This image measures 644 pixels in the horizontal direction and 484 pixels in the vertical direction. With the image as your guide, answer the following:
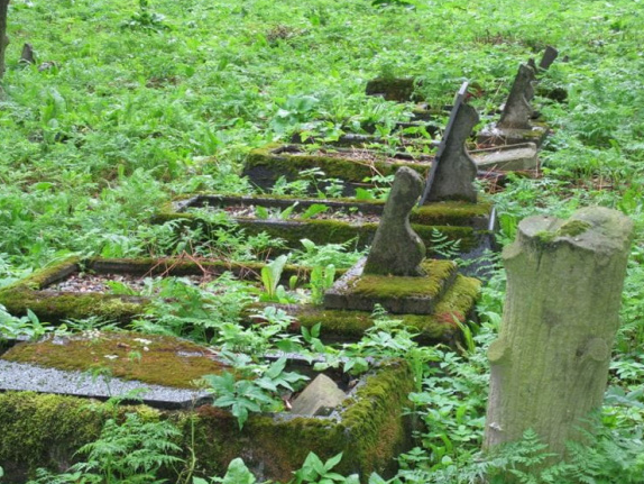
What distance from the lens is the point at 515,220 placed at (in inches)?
281

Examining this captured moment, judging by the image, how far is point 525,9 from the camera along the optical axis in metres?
19.2

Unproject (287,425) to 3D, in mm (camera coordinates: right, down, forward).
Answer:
(-136, 724, 3881)

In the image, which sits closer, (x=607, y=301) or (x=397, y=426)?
(x=607, y=301)

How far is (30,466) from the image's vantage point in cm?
404

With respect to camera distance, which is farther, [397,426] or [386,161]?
[386,161]

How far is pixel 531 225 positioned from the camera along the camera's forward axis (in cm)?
344

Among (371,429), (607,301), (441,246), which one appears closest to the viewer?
(607,301)

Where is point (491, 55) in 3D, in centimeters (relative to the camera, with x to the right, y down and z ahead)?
(237, -260, 1366)

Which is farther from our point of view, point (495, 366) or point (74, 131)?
point (74, 131)

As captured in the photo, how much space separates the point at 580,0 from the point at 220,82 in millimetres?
10815

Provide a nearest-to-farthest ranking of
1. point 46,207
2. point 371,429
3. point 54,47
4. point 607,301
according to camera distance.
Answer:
point 607,301 → point 371,429 → point 46,207 → point 54,47

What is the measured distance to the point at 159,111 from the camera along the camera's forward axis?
1141cm

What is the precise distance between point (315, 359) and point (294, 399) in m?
0.31

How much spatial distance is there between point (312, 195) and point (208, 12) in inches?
461

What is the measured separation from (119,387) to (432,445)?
4.49ft

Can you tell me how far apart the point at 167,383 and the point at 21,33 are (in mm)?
13837

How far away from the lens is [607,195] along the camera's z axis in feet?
25.0

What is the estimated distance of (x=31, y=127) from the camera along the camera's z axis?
35.5 ft

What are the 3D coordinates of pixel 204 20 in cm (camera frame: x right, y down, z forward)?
(-219, -414, 1827)

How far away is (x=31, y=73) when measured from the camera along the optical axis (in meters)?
13.2

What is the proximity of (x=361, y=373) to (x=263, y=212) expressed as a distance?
10.3 feet

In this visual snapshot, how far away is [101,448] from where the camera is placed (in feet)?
11.9
